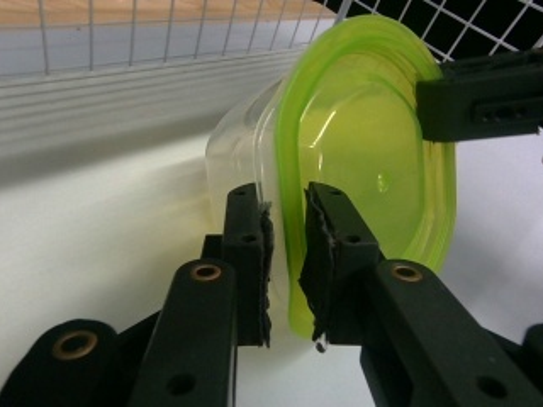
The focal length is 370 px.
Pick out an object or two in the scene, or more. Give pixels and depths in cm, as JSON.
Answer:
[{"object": "lid", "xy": [365, 144], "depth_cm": 13.9}]

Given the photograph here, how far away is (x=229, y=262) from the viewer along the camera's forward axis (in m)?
0.077

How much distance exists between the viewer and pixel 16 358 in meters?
0.110

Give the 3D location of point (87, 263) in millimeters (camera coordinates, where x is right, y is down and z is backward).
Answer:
(-71, 23, -138)

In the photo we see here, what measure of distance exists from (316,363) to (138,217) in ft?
0.326

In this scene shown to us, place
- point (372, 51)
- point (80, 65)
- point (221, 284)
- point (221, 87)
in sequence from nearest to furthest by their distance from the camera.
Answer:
point (221, 284), point (372, 51), point (80, 65), point (221, 87)

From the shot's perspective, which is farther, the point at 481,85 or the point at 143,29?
the point at 143,29

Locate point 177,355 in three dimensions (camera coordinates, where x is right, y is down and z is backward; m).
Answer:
(-0.014, 0.022, -0.052)

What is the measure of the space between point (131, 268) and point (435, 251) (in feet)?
0.436

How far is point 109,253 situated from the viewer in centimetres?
14.4

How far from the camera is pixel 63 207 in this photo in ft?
0.493

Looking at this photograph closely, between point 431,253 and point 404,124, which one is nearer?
point 404,124

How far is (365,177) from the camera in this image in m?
0.143

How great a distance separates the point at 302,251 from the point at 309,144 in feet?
0.123

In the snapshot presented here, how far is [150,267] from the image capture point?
0.479ft

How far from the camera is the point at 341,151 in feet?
0.438

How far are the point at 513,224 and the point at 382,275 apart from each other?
25.7cm

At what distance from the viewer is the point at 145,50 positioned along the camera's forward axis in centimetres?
25.4
